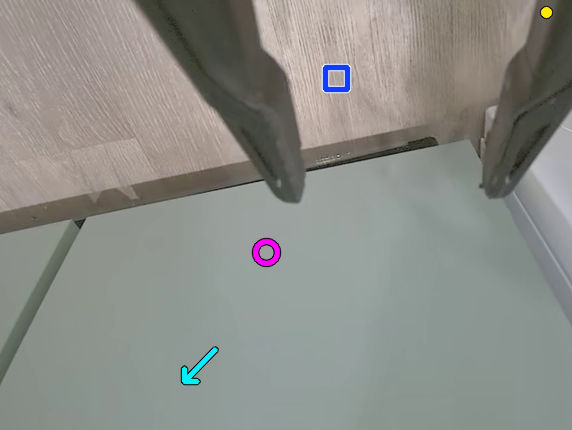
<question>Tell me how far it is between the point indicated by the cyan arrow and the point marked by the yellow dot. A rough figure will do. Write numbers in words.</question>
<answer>Thirty centimetres.</answer>
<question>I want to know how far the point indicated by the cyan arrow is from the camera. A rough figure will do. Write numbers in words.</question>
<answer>Thirty-one centimetres.</answer>
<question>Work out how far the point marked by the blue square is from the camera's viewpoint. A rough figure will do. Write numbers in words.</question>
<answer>Fifty centimetres.</answer>
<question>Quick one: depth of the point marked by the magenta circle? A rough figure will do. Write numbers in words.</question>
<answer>Thirty-nine centimetres.</answer>
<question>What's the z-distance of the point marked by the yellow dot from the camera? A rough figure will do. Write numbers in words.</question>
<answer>Six centimetres.</answer>
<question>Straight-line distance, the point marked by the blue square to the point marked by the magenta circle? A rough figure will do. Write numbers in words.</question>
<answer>Twenty-two centimetres.</answer>
